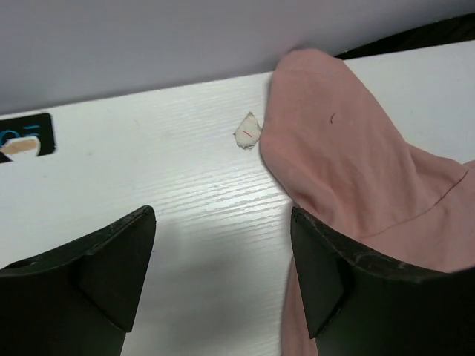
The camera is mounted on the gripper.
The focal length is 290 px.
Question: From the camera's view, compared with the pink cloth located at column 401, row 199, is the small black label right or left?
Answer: left

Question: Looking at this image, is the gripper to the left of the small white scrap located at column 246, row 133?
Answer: yes

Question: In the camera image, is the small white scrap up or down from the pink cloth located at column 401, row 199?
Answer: up

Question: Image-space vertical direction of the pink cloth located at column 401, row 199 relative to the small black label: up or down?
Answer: down

